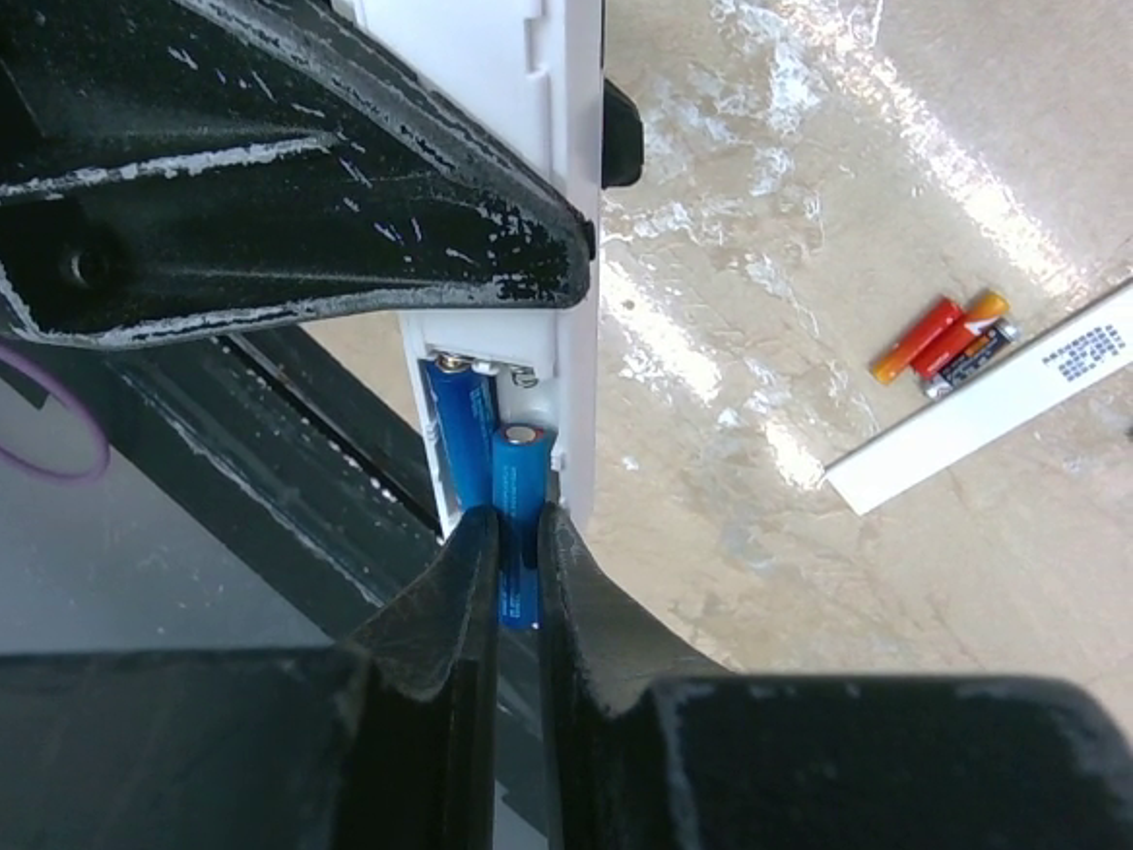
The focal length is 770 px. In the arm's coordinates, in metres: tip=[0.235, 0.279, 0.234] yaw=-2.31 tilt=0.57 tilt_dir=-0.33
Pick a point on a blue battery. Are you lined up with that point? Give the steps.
Blue battery: pixel (522, 447)
Spot straight below the gripper: (520, 522)
Gap right in the picture ≈ 0.004 m
Gap up in the picture ≈ 0.022 m
Picture right, in the arm's axes = (cos(yaw), sin(yaw)) = (cos(-2.31), sin(-2.31)) = (-0.674, -0.739)
Picture up, in the arm's axes = (-sin(yaw), cos(yaw)) = (0.739, -0.674)
Move = gap right * picture right + gap up * picture up = 0.004 * (-0.674, -0.739) + 0.022 * (0.739, -0.674) = (0.014, -0.018) m
Target = tip + move = (0.235, 0.279) + (0.014, -0.018) = (0.249, 0.261) m
Distance to move = sqrt(0.014^2 + (-0.018)^2) = 0.023 m
Lined up (within 0.02 m)? 0.023 >= 0.02, so no
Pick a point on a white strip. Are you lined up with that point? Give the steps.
White strip: pixel (1087, 350)
Spot straight below the gripper: (520, 522)
Gap right in the picture ≈ 0.182 m
Gap up in the picture ≈ -0.007 m (as if seen from straight overhead; perspective puts the point's pixel above the landing spot)
Picture right, in the arm's axes = (cos(yaw), sin(yaw)) = (cos(-2.31), sin(-2.31)) = (-0.674, -0.739)
Picture up, in the arm's axes = (-sin(yaw), cos(yaw)) = (0.739, -0.674)
Move = gap right * picture right + gap up * picture up = 0.182 * (-0.674, -0.739) + (-0.007) * (0.739, -0.674) = (-0.128, -0.130) m
Target = tip + move = (0.235, 0.279) + (-0.128, -0.130) = (0.107, 0.149) m
Distance to move = sqrt((-0.128)^2 + (-0.130)^2) = 0.182 m
Lined up (within 0.02 m)? 0.182 >= 0.02, so no
